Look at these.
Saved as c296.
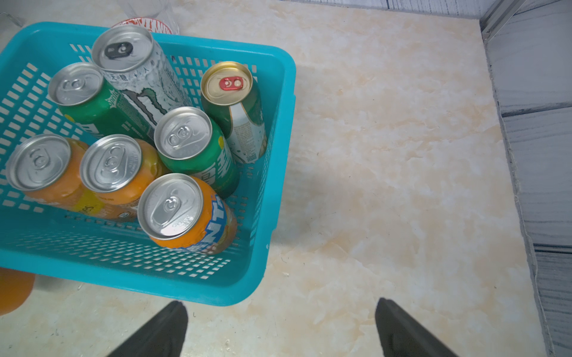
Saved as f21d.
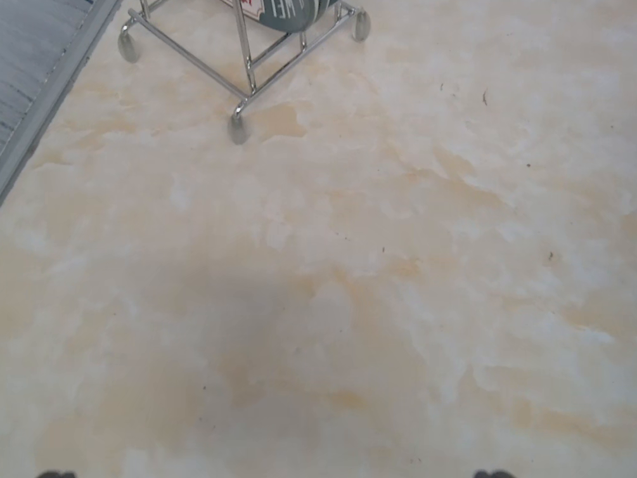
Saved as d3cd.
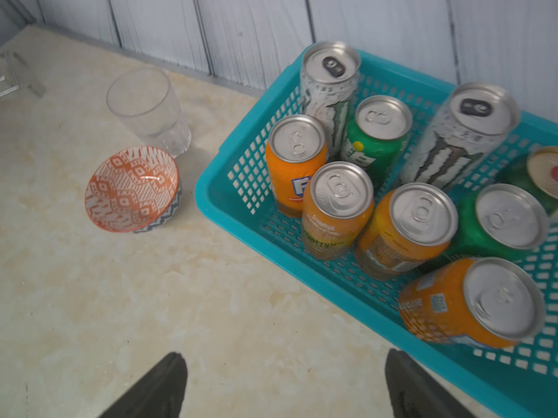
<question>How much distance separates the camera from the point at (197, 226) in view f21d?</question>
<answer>23.2 cm</answer>
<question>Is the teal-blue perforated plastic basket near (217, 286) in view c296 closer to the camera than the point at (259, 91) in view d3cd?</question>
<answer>yes</answer>
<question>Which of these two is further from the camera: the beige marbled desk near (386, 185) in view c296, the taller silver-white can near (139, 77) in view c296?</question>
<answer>the beige marbled desk</answer>
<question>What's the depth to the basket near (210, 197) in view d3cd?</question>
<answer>23.7 cm</answer>
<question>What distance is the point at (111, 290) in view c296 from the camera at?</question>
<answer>25.5 cm</answer>
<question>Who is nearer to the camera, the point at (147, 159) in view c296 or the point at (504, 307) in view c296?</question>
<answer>the point at (147, 159) in view c296</answer>
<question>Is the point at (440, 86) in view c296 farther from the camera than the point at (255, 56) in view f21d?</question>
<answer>yes</answer>
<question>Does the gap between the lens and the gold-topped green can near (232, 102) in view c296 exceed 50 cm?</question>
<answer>no</answer>
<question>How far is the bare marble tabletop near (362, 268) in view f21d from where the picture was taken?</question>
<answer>22.8 cm</answer>
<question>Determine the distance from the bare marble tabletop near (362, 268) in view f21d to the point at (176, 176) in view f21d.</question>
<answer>11.9 cm</answer>
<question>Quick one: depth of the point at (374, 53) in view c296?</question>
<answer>36.6 cm</answer>
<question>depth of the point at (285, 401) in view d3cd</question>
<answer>24.0 cm</answer>
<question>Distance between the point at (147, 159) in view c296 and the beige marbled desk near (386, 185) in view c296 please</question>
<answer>29.5 cm</answer>
